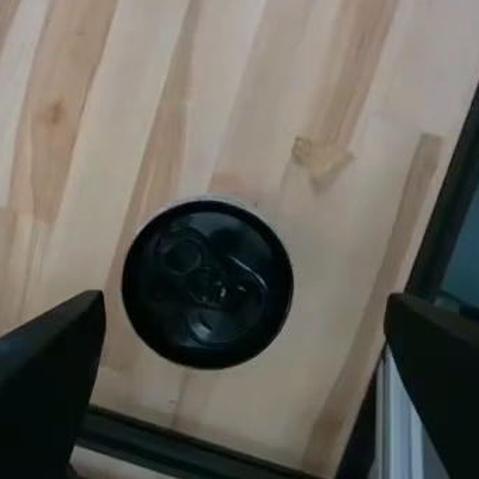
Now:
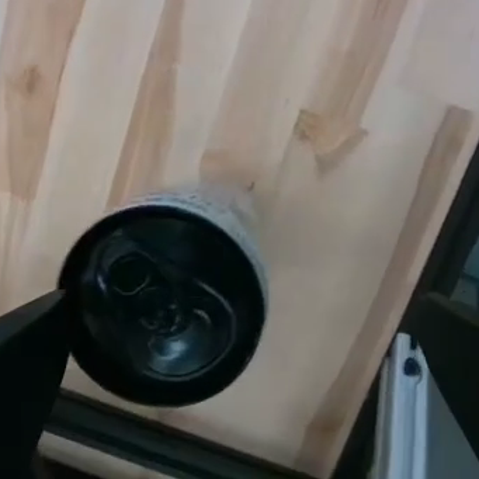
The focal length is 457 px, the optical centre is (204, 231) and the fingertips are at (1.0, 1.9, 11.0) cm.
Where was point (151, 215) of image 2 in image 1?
[200, 209]
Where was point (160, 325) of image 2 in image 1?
[208, 298]
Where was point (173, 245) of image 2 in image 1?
[219, 234]
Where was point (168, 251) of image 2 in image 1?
[215, 239]
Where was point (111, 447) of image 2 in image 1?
[127, 454]
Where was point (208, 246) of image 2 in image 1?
[248, 235]
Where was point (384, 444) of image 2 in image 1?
[383, 443]
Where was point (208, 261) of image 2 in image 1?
[248, 248]
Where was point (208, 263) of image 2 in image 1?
[248, 249]
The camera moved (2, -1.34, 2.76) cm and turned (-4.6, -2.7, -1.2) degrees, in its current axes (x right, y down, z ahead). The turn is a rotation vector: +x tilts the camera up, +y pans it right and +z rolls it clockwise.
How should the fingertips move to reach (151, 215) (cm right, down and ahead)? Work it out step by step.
In image 1: (200, 209)
Lens distortion: small
With the camera's turn undone = (200, 209) rotated by (4.6, 2.7, 1.2) degrees = (222, 172)
Parallax in x = 222 − 151 = 71 px
Pixels from centre = 222 − 204 = 18 px
Depth = (focal length × move right − pixels from centre × move ahead) / parallax = (457 × 2 − 18 × 2.76) / 71 = (914 − 49.68) / 71 = 864.32 / 71 = 12.2 cm
Right of the camera = (x − centre x) × depth / focal length = (151 − 204) × 12.2 / 457 = -1.4 cm
Down from the camera = (y − centre y) × depth / focal length = (215 − 231) × 12.2 / 457 = -0.4 cm
From the fingertips = (right, down, depth) − fingertips = (-1.4, -0.4, 12.2) − (1.0, 1.9, 11.0) = (-2.4, -2.3, 1.2) cm
Between the fingers? no
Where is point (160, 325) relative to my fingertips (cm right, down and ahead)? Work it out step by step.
In image 1: (208, 298)
Lens distortion: small
With the camera's turn undone = (208, 298) rotated by (4.6, 2.7, 1.2) degrees = (228, 261)
Parallax in x = 228 − 160 = 68 px
Pixels from centre = 228 − 204 = 24 px
Depth = (focal length × move right − pixels from centre × move ahead) / parallax = (457 × 2 − 24 × 2.76) / 68 = (914 − 66.24) / 68 = 847.76 / 68 = 12.5 cm
Right of the camera = (x − centre x) × depth / focal length = (160 − 204) × 12.5 / 457 = -1.2 cm
Down from the camera = (y − centre y) × depth / focal length = (325 − 231) × 12.5 / 457 = 2.6 cm
From the fingertips = (right, down, depth) − fingertips = (-1.2, 2.6, 12.5) − (1.0, 1.9, 11.0) = (-2.2, 0.7, 1.5) cm
Between the fingers? maybe
